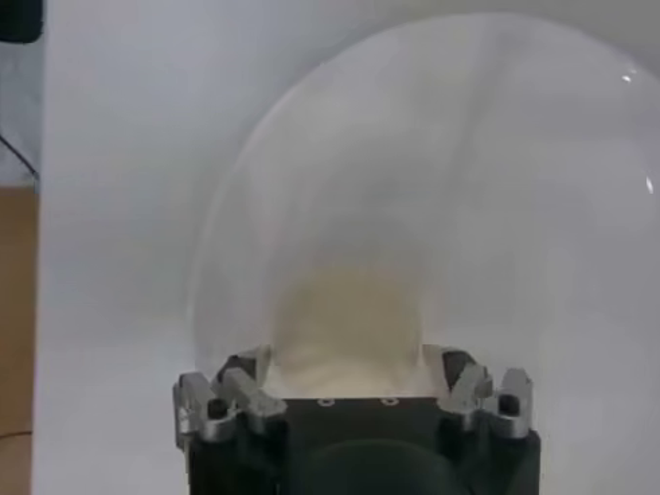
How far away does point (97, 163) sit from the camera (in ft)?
0.747

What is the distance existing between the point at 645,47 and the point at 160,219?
0.290m

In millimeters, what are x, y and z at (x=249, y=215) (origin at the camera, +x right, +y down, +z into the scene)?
(-42, -16, 233)

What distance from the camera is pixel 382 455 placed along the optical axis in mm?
129

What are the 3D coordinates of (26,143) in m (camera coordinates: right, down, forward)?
(-0.489, -0.167, 0.706)

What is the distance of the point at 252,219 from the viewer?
23.3 centimetres

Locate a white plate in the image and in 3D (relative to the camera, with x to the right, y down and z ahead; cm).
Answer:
(539, 175), at (11.8, -4.0, 24.9)

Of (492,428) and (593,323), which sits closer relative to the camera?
(492,428)

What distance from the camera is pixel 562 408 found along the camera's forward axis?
10.21 inches

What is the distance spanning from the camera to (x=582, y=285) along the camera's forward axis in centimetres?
25.6

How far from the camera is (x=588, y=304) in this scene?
257 millimetres

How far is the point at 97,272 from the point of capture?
230mm

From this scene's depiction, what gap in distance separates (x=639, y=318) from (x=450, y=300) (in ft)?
0.385

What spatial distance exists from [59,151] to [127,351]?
0.109 meters

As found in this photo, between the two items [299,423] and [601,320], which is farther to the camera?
[601,320]

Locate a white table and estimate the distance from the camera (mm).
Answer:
[109,241], 230 mm

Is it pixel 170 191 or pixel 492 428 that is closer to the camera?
pixel 492 428

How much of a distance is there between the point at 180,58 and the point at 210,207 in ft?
0.257

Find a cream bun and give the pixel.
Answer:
[344,323]

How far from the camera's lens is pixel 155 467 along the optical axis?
0.776 ft
